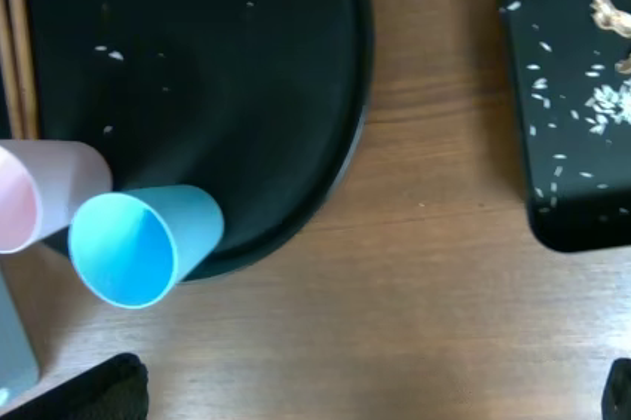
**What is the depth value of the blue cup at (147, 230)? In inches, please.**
It's roughly 14.2 in from the lens.

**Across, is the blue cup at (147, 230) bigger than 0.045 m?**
Yes.

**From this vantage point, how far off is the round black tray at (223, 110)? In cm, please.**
35.7 cm or so.

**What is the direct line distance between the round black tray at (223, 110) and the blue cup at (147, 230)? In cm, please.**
They're about 10.6 cm apart.

